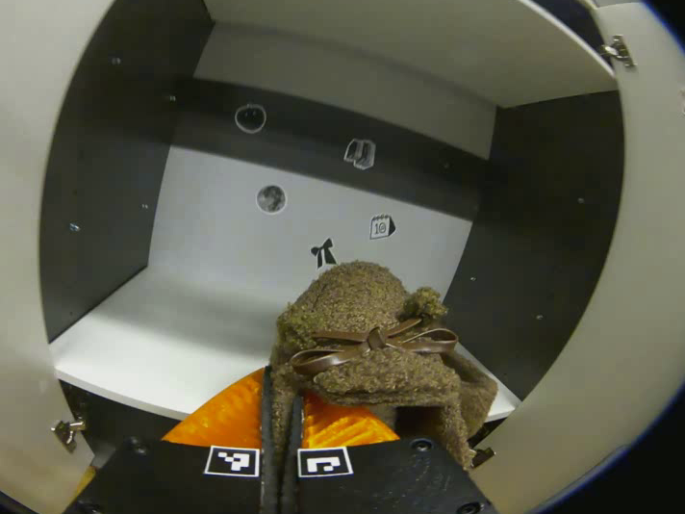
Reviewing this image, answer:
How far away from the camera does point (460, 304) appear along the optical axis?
1.485ft

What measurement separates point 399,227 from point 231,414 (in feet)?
1.309

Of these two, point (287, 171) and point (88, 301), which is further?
point (287, 171)

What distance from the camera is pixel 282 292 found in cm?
44.1

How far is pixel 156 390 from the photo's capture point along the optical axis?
18.0cm

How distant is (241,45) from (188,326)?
400mm

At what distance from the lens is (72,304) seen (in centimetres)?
19.0

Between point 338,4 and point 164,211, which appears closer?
point 338,4

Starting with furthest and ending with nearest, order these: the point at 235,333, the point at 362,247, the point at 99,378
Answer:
the point at 362,247, the point at 235,333, the point at 99,378

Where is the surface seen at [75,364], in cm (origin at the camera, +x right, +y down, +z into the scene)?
(-19.6, 10.3, 15.6)

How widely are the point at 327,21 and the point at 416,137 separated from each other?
0.717 feet

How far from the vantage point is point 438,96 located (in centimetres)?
38.2

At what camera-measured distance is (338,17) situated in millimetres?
266

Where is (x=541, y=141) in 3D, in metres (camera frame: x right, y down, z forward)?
(0.275, -0.160, 0.323)

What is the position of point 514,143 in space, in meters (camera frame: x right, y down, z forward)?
(0.259, -0.174, 0.372)

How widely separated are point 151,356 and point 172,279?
0.187 metres

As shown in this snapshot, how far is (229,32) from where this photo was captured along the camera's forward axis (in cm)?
28.3

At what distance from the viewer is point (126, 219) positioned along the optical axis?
0.276 meters

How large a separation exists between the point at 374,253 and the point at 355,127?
20.8cm

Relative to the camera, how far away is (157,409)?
0.167 meters

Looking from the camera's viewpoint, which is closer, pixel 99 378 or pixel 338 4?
pixel 99 378

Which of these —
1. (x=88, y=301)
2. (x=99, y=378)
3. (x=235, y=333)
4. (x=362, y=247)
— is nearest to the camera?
(x=99, y=378)

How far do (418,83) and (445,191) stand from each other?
0.187m
